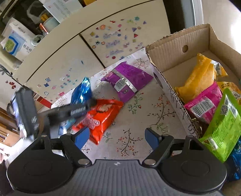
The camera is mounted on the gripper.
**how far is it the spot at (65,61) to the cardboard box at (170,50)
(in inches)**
Roughly 11.1 inches.

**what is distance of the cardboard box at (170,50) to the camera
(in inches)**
Roughly 7.4 inches.

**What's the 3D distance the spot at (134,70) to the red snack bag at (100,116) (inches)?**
Roughly 5.2 inches.

